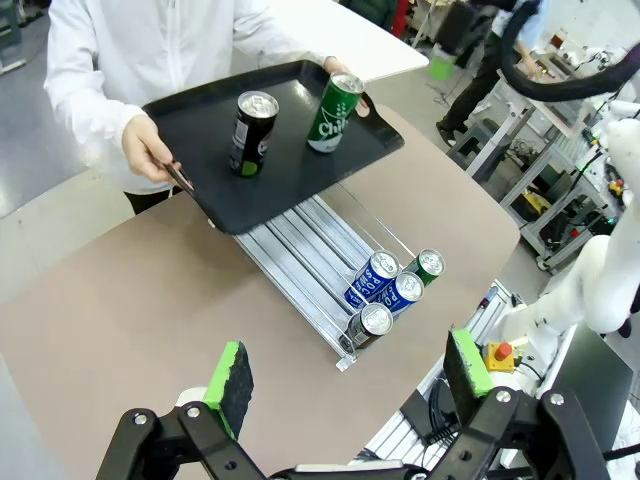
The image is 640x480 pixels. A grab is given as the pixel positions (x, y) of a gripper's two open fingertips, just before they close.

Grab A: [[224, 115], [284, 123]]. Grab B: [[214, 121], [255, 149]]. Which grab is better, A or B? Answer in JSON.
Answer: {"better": "A", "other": "misses"}

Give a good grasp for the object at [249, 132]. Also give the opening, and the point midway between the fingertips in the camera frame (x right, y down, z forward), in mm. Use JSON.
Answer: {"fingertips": [[228, 116], [280, 126]], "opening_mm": 79, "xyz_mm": [-95, -180, 503]}

